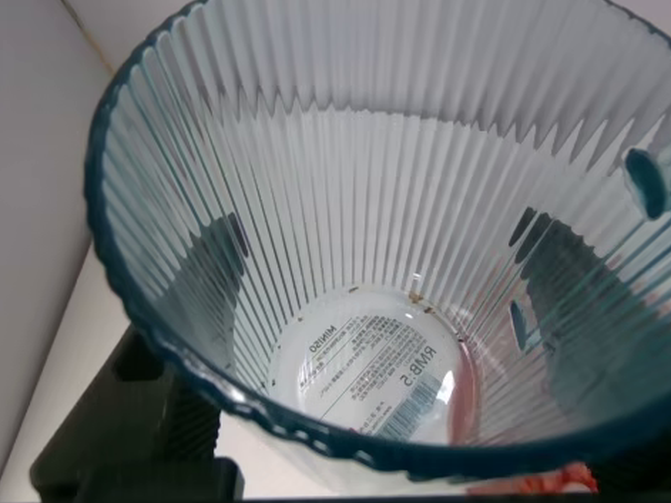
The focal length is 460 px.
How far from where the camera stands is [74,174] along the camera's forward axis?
1.248 feet

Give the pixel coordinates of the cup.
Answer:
(422, 208)

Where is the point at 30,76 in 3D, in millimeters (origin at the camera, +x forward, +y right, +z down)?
(334, -222, -127)

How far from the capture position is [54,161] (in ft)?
1.17

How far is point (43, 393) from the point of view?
33.5cm

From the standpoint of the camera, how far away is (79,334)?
354 millimetres

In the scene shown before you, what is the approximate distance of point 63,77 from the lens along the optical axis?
0.37 m

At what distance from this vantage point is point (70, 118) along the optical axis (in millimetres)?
374

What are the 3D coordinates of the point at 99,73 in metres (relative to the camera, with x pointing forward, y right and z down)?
(0.409, -0.211, -0.159)

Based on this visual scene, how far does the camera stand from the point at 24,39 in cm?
32.7

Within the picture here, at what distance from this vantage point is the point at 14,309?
32.1cm
